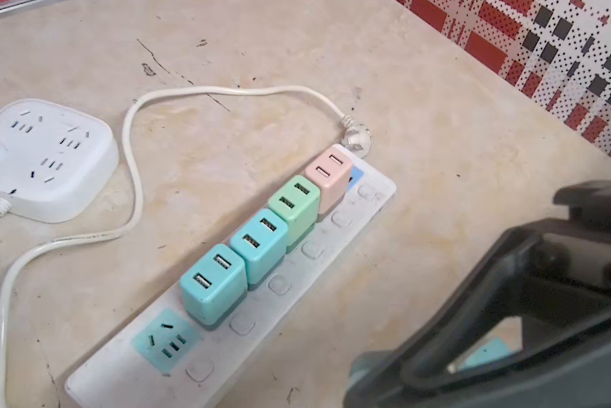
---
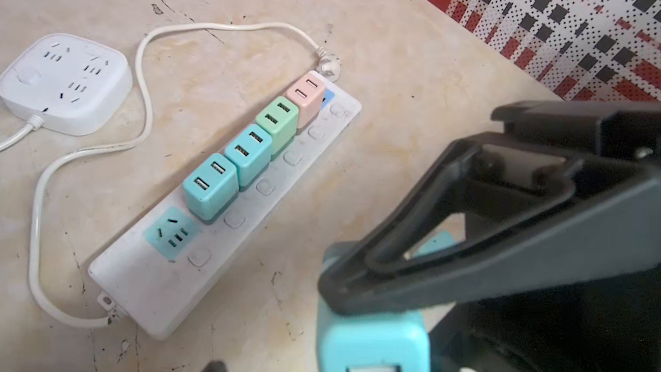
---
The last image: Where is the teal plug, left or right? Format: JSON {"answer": "left"}
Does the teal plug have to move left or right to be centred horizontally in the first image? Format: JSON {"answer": "right"}
